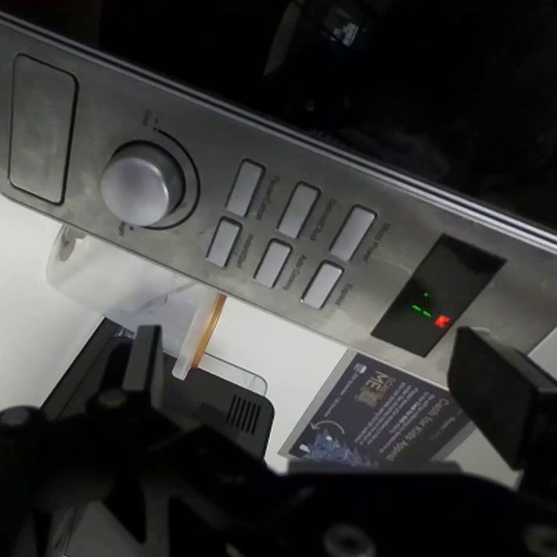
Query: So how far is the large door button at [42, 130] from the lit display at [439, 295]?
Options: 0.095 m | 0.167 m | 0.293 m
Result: 0.167 m
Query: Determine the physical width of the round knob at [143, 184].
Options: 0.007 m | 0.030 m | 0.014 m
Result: 0.030 m
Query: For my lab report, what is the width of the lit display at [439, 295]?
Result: 0.024 m.
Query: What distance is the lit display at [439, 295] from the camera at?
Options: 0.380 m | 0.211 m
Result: 0.211 m
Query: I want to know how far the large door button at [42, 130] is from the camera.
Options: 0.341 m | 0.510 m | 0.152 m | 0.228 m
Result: 0.228 m
